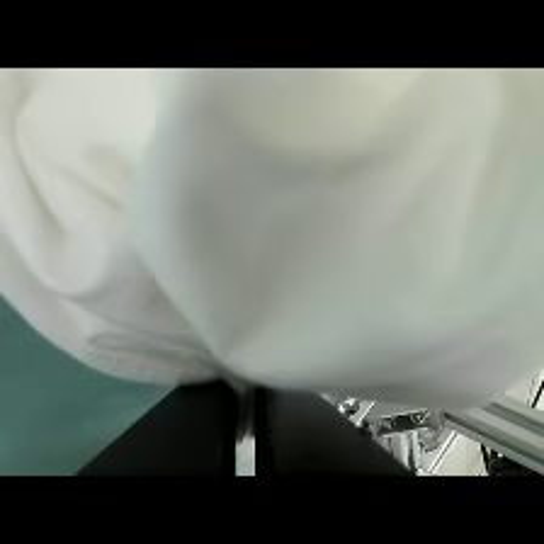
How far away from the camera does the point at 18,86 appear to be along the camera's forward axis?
136 mm

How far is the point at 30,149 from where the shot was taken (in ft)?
0.46

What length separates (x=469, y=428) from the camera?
1.125 feet

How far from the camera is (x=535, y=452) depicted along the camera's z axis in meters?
0.32

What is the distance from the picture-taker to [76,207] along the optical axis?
5.78 inches

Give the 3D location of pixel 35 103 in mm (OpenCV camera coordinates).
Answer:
(-52, -43, 140)

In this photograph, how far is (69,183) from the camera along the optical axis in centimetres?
14.6

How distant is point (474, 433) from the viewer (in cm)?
34.2

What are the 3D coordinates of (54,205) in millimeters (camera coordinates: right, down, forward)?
(-49, -19, 145)

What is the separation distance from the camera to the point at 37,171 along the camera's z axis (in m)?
0.14

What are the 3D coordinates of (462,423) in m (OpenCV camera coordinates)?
(0.124, 0.084, 0.345)

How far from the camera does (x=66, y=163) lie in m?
0.14
